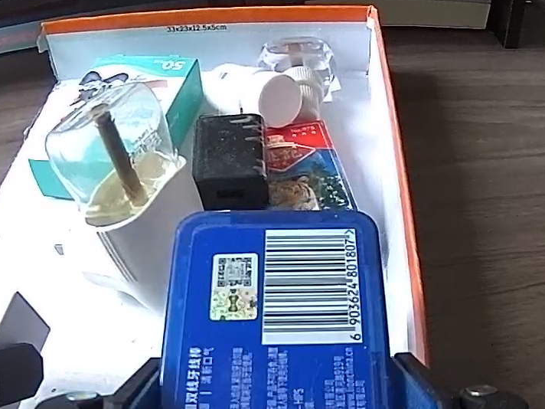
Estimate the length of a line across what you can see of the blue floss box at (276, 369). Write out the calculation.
Real span: about 5.1 cm
Opposite edges: (160, 371), (389, 368)
Span in pixels = sqrt((389 - 160)^2 + (371 - 368)^2) = 229 px
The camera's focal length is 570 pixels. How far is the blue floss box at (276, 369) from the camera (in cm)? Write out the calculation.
Depth = focal length * real span / span in pixels = 570 * 5.1 / 229 = 12.7 cm
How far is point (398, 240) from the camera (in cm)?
23.3
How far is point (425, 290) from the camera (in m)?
0.260
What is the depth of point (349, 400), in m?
0.118
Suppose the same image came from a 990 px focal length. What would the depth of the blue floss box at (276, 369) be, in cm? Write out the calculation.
Depth = focal length * real span / span in pixels = 990 * 5.1 / 229 = 22.0 cm
